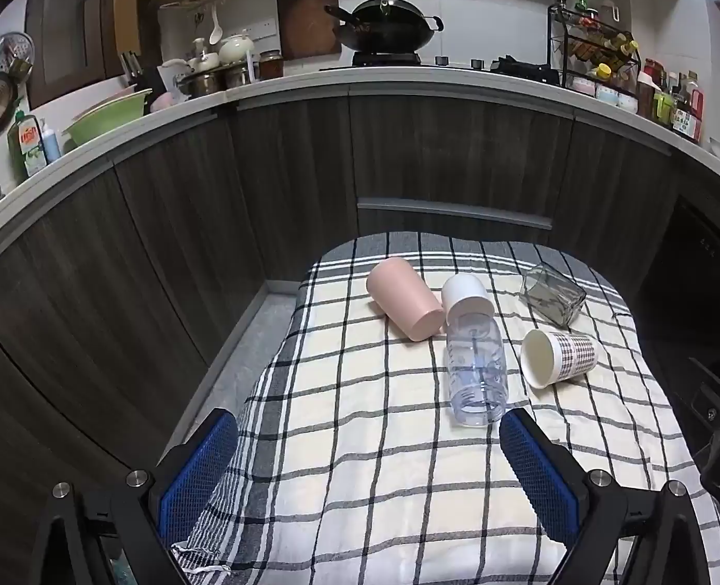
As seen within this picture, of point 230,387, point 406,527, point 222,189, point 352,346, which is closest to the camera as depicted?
point 406,527

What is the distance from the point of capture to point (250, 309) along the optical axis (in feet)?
3.723

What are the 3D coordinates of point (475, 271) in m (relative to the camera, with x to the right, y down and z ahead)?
(0.204, -0.039, 0.534)

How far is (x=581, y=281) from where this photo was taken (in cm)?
50.0

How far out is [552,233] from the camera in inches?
32.37

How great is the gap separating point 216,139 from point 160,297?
48.2 centimetres

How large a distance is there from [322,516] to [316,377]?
0.176m

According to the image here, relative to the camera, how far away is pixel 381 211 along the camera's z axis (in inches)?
36.60

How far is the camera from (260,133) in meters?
0.840

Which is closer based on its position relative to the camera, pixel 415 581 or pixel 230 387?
pixel 415 581

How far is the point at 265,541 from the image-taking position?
8.55 inches

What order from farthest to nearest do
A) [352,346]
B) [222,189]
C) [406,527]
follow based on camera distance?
[222,189] → [352,346] → [406,527]

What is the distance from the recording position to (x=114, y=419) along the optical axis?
51.2cm

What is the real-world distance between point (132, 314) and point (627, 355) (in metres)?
0.961

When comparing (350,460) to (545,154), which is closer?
(350,460)

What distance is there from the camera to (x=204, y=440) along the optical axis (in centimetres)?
8.0

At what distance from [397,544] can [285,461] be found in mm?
145

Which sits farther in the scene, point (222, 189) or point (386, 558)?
point (222, 189)

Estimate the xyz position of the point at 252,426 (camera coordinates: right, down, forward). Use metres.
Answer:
(-0.124, 0.150, 0.323)

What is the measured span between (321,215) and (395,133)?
35.4 centimetres

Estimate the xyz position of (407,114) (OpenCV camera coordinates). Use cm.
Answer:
(12.0, -46.5, 72.8)

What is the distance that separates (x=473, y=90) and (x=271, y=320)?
3.349ft

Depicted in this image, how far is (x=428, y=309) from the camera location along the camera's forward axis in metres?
0.389
